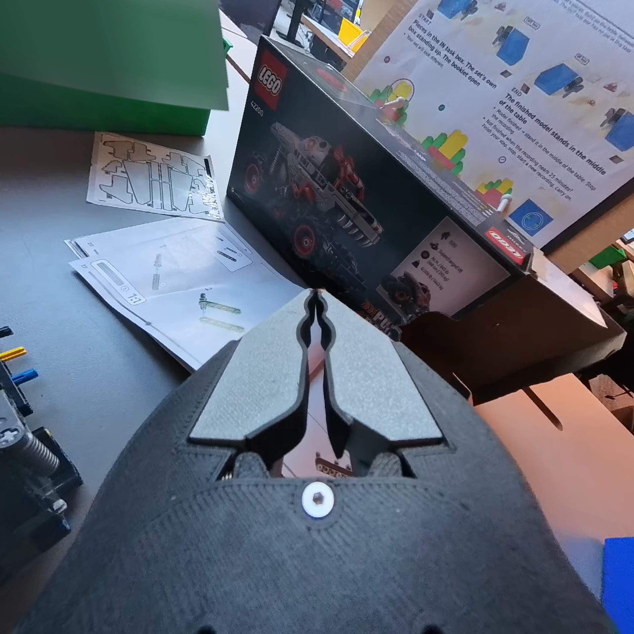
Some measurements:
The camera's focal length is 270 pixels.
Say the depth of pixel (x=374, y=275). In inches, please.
roughly 8.8 in

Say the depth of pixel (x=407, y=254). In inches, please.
roughly 7.8 in

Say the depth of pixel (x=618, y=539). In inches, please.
roughly 9.9 in

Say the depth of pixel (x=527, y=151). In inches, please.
roughly 10.4 in

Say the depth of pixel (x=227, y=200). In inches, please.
roughly 11.9 in

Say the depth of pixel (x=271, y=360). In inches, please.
roughly 3.4 in

